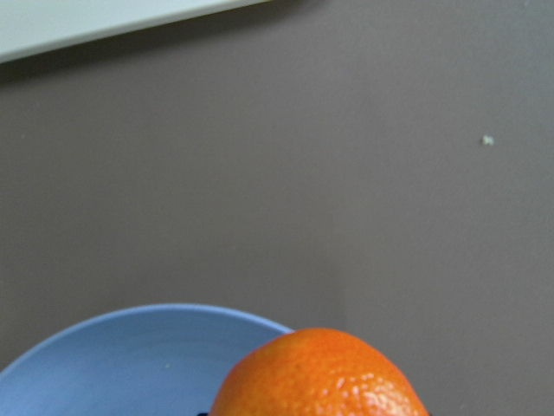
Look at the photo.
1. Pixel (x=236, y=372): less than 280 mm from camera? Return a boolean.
True
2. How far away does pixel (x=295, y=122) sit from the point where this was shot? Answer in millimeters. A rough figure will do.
Approximately 213 mm
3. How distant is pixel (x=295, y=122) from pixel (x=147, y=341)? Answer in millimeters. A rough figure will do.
Approximately 130 mm
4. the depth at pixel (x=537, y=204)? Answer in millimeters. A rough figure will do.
Approximately 206 mm
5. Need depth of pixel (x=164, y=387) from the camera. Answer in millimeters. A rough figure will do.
Approximately 189 mm
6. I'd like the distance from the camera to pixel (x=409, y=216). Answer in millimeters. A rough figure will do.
Approximately 207 mm
